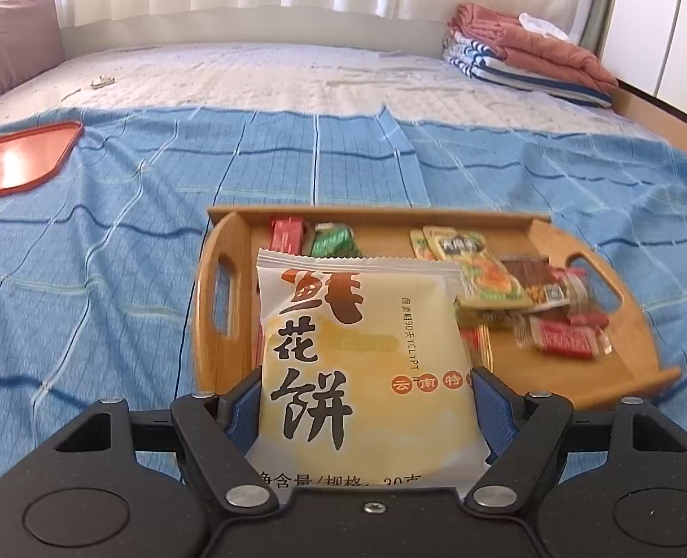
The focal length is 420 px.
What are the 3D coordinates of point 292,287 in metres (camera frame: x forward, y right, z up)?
(0.156, -0.019, -0.003)

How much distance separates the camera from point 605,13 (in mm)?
1192

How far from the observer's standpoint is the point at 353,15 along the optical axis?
1.318 m

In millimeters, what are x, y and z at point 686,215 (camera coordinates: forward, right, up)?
(555, 602, 110)

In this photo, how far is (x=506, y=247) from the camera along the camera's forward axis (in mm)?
408

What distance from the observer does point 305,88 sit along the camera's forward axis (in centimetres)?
85.0

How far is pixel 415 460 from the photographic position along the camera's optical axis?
11.7cm

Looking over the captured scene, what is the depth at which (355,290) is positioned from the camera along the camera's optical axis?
156 millimetres

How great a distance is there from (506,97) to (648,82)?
56.7cm

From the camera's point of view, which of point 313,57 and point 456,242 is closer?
point 456,242

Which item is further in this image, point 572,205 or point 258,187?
point 572,205

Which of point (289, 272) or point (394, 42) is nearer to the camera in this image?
point (289, 272)

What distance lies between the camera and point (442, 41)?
4.679ft

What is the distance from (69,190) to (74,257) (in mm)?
152

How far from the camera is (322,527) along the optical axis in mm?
54

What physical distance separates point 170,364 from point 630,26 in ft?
5.524

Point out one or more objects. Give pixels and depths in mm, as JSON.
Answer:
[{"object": "yellow-white flower-cake packet", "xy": [359, 345], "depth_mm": 141}, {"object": "wooden tray", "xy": [633, 351], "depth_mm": 289}]

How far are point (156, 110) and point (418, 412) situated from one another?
729 millimetres
